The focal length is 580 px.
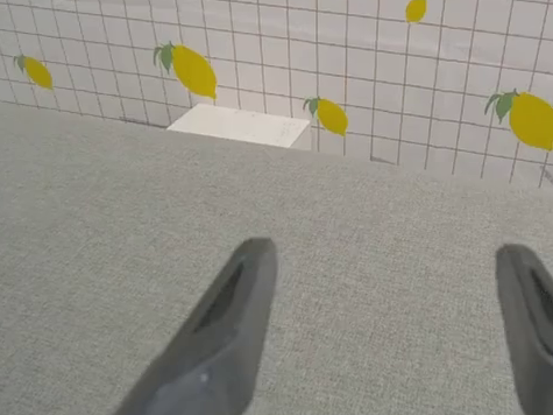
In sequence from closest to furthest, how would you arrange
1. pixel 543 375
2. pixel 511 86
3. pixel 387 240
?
1. pixel 543 375
2. pixel 387 240
3. pixel 511 86

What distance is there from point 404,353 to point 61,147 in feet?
1.114

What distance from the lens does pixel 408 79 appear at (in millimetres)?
912

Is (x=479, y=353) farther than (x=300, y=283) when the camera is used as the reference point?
No

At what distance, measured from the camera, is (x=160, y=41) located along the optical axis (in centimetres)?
105.7

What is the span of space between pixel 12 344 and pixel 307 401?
151 mm

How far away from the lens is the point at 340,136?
1.019 m

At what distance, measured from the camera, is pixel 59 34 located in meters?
1.133

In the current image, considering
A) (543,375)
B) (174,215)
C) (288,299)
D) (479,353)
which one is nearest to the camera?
(543,375)

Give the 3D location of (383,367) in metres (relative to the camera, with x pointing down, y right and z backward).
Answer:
(0.078, 0.052, -0.275)

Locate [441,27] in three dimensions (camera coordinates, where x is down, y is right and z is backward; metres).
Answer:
(-0.274, 0.251, -0.847)

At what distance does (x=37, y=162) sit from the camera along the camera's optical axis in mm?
467

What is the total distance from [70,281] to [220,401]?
278mm

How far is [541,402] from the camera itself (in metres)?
0.081

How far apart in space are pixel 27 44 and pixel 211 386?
123.2cm

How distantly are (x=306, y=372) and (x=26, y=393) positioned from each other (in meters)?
0.128

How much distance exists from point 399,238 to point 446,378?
0.113 metres

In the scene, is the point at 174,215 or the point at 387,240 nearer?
the point at 387,240

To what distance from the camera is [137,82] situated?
1.127 meters

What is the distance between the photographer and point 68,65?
3.835ft

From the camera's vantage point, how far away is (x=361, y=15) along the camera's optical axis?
888mm

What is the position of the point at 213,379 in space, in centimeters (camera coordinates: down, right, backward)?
(2.5, -0.9, -8.6)
